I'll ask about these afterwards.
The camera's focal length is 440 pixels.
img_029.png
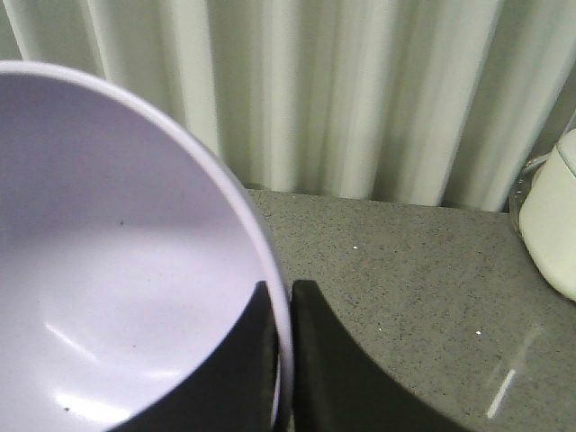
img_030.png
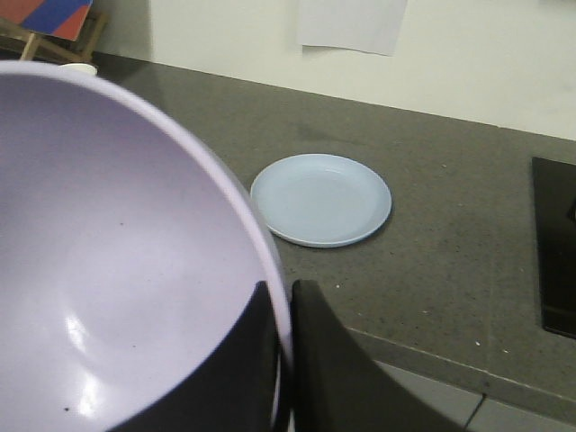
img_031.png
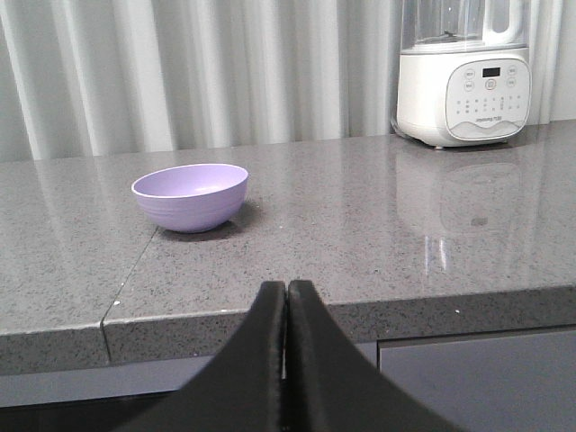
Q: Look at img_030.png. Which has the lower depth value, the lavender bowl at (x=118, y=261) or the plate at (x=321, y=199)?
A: the lavender bowl
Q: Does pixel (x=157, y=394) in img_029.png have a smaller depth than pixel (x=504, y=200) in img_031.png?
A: yes
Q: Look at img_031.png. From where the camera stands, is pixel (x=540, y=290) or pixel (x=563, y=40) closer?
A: pixel (x=540, y=290)
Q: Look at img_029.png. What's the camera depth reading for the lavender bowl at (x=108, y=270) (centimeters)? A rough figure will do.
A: 17 cm
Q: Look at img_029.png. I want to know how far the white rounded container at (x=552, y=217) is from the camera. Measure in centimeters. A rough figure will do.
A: 59 cm
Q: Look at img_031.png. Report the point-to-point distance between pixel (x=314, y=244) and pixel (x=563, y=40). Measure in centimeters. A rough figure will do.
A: 82 cm
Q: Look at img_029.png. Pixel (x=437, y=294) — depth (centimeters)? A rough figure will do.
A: 61 cm
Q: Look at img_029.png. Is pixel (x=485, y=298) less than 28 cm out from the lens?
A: no
